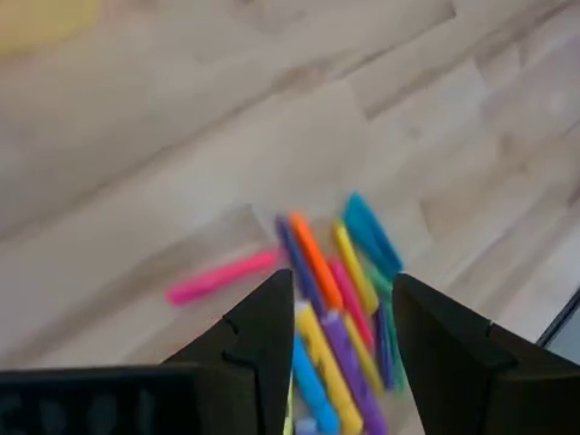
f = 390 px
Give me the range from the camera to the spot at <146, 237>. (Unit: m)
The depth is 0.260 m.
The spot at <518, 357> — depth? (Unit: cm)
Maybe 6.1 cm.
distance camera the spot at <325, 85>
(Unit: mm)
It's 315 mm away.
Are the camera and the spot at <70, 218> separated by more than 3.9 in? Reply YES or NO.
YES
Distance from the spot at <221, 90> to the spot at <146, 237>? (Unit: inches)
My estimate is 4.5 in.
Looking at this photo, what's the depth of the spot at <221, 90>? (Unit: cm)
That's 28.0 cm.
